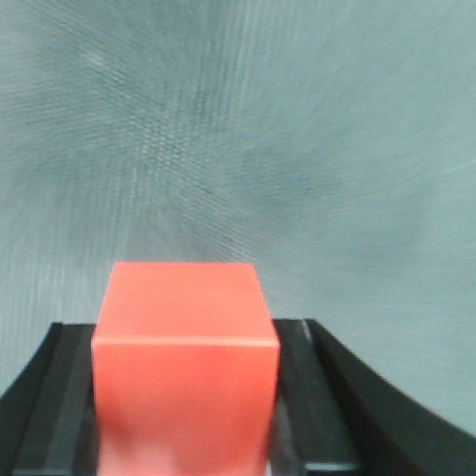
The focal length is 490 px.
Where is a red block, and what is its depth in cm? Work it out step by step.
Location: (184, 342)
Opposite edges: (93, 369), (277, 369)
Size in pixels = 277 − 93 = 184 px
Physical size ≈ 3.3 cm
Depth = focal length × physical size / size in pixels = 490 × 3.3 / 184 = 8.8 cm
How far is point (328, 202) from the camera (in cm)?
15.7
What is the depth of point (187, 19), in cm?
14.7
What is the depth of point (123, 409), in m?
0.092
